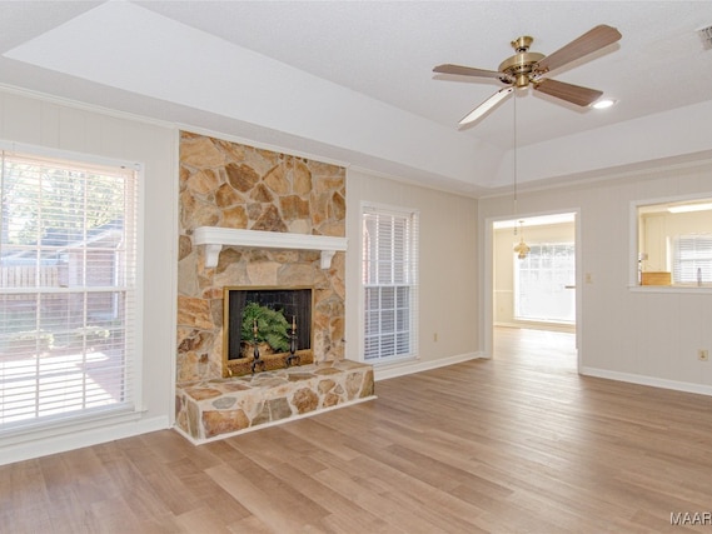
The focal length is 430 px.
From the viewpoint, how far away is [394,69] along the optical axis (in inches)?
137

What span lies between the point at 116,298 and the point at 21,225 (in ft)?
2.61

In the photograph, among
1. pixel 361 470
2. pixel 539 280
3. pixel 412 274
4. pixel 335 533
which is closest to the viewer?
pixel 335 533

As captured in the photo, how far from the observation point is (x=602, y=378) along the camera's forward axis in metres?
5.40

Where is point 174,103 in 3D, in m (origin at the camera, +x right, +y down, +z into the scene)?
(-1.33, -1.20, 3.14)

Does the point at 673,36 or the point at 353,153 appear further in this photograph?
the point at 353,153

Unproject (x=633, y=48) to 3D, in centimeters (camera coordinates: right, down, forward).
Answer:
(200, -158, 313)

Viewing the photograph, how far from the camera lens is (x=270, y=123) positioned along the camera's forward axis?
3.66 metres

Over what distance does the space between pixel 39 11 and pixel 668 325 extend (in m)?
6.24

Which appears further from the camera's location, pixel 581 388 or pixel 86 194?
pixel 581 388

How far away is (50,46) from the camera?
2.57 m

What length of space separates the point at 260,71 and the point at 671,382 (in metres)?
5.42

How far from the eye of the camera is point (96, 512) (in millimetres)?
2294

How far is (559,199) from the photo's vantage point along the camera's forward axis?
590cm

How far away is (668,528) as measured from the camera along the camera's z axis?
2174 mm

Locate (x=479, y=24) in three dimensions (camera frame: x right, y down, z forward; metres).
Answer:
(0.81, -1.60, 2.84)

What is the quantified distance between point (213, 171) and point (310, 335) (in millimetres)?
1920

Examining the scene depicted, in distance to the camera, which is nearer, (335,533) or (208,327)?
(335,533)

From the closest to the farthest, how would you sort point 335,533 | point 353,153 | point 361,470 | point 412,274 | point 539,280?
1. point 335,533
2. point 361,470
3. point 353,153
4. point 412,274
5. point 539,280

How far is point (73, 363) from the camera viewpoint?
10.2ft

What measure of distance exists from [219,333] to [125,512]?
1.72 meters

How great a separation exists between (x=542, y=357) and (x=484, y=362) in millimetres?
1119

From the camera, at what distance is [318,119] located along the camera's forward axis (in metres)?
3.92
